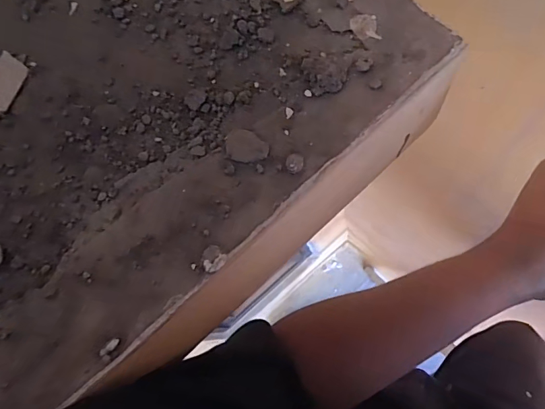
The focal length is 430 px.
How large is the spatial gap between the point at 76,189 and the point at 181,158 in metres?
0.058

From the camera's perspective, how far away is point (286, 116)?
236mm

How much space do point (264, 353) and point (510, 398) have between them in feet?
1.677

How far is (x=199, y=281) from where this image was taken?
0.219 m

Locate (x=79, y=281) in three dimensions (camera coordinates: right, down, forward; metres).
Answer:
(-0.093, 0.037, 0.228)

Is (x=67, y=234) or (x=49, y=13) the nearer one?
(x=67, y=234)

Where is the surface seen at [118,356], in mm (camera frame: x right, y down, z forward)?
(-70, 70, 217)

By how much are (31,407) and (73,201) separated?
97 millimetres

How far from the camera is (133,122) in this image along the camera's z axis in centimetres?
25.1

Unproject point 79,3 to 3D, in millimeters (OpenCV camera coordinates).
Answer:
(-119, -127, 279)

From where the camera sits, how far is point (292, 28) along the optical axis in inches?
9.92

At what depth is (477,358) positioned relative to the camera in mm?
738

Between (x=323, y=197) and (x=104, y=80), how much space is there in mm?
146

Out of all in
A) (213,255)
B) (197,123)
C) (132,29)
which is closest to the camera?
(213,255)

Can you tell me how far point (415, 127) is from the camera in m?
0.293

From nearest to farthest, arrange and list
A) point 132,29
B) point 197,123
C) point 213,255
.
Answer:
1. point 213,255
2. point 197,123
3. point 132,29

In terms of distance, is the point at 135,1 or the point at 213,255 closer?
the point at 213,255

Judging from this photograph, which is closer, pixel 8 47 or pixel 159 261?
pixel 159 261

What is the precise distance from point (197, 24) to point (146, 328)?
17.4 centimetres

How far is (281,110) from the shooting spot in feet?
0.779

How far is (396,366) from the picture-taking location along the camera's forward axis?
345mm

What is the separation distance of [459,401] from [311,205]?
0.507m

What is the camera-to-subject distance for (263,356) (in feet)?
1.032
